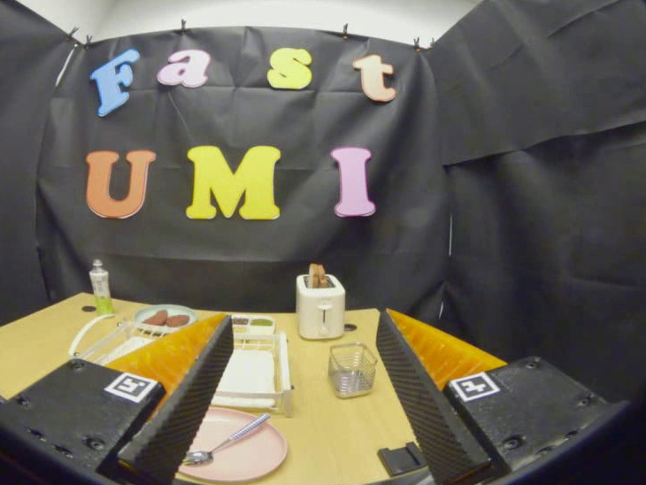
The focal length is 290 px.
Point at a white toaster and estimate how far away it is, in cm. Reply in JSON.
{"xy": [320, 304], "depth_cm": 69.7}
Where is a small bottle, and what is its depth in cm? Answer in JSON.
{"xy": [100, 288], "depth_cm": 64.1}
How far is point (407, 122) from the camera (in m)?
1.158
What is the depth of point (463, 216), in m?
1.029
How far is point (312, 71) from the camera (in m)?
1.120
